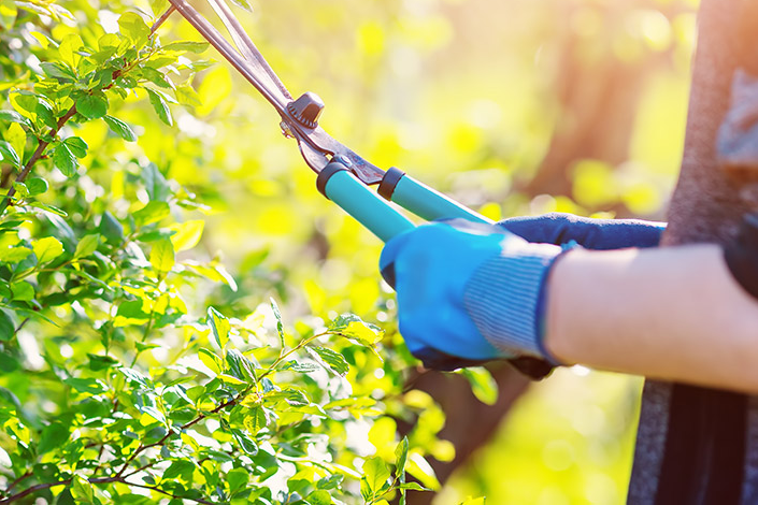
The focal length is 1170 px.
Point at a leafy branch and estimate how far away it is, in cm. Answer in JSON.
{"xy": [2, 208], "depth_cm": 89.3}
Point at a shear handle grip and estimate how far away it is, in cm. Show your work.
Position in the image: (424, 199)
Edges: (382, 182), (490, 224)
Span in the image = √((490 - 382)² + (224 - 182)²) = 116 px
Real span ≈ 8.7 cm
Depth = focal length · real span / span in the image = 1170 · 8.7 / 116 = 87.8 cm
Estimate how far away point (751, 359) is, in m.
0.587
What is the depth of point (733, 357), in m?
0.590
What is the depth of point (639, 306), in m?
0.602
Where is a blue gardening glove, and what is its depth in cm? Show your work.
Position in the image: (470, 294)
Edges: (382, 248), (557, 363)
Span in the image = √((557 - 382)² + (363 - 248)²) = 209 px
Real span ≈ 12.1 cm
Depth = focal length · real span / span in the image = 1170 · 12.1 / 209 = 67.7 cm
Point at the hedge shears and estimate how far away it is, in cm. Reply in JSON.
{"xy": [323, 145], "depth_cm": 90.4}
